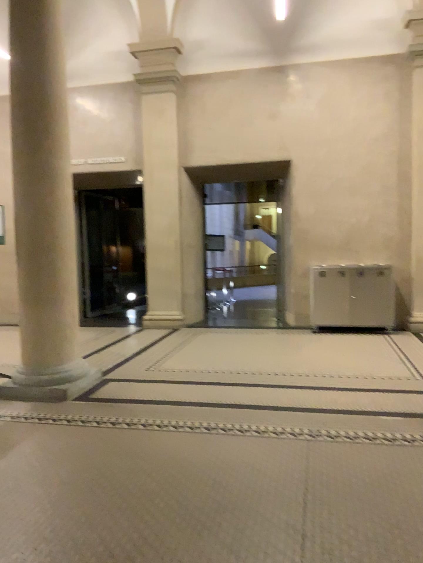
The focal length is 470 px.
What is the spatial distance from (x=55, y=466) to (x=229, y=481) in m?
1.09

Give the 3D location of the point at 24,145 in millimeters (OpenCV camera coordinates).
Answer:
(-1709, -1196, 4305)

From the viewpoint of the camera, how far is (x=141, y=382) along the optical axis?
15.2 feet

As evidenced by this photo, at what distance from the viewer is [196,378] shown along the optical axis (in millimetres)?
4777

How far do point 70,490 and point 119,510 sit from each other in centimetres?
37

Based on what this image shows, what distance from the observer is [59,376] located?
445 centimetres

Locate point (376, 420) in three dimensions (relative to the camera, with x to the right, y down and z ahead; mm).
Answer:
(1255, 1095, 3545)

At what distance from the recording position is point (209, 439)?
10.7 feet

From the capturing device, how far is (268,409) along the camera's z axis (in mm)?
3869

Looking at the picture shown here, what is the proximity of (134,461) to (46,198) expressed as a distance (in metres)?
2.51

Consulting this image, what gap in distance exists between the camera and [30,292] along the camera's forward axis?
4367mm

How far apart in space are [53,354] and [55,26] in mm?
2983

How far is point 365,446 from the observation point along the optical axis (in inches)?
122

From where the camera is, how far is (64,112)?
14.1 ft

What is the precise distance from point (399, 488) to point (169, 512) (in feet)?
4.08

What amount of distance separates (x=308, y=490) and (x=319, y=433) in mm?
821

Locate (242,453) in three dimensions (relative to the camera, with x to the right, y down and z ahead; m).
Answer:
(0.21, 1.15, 3.04)

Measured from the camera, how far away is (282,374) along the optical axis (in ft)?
15.7
